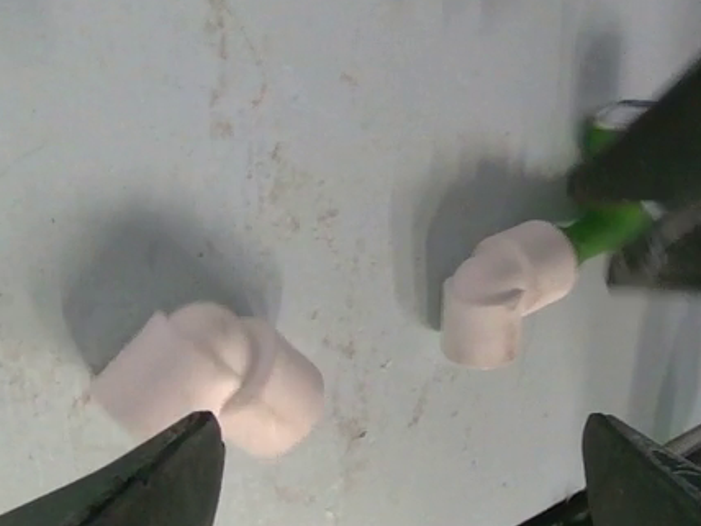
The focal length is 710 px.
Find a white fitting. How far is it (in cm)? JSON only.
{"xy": [207, 359], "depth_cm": 19.8}
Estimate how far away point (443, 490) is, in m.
0.358
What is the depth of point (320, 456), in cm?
29.1
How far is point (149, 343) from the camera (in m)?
0.201
